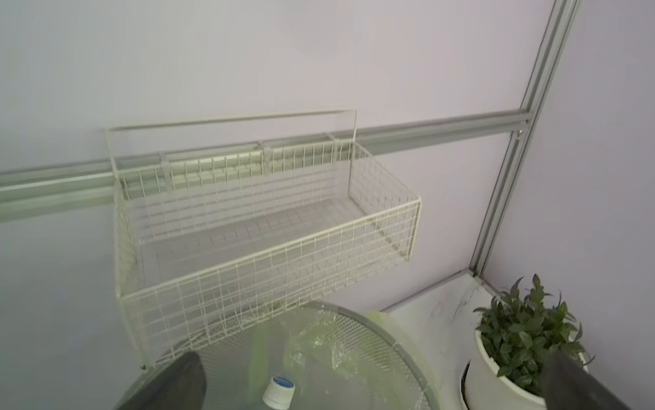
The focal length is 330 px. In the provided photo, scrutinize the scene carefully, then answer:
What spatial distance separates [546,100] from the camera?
0.613 m

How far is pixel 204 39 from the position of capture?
33.7cm

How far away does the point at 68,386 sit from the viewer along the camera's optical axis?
47.5cm

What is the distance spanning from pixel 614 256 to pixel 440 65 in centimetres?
47.9

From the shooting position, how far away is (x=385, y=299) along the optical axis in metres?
0.734

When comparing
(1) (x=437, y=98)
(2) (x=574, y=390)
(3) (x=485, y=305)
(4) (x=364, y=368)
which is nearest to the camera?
(2) (x=574, y=390)

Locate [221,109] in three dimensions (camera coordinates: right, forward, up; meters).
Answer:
(-0.111, 0.379, 0.098)

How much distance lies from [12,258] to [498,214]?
2.664ft

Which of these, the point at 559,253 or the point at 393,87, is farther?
the point at 559,253

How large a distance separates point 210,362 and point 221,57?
0.282 m

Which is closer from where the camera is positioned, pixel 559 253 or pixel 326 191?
pixel 326 191

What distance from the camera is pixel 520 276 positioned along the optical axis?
0.765m

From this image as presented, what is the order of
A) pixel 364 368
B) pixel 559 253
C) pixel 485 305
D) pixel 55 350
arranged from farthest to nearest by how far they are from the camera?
pixel 485 305
pixel 559 253
pixel 55 350
pixel 364 368

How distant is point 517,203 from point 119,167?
0.742 meters

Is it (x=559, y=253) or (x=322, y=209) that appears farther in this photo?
(x=559, y=253)

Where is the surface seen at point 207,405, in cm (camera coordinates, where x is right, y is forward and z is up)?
(-11.4, 36.6, -18.4)

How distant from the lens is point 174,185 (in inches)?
15.18

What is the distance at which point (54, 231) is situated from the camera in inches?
14.74

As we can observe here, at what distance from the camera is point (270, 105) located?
1.312 feet

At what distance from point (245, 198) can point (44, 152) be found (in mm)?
186

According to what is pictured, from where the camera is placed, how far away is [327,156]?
1.519 feet

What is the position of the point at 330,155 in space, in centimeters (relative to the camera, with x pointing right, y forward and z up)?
(0.8, 46.7, 6.5)

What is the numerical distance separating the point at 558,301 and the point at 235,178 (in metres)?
0.718
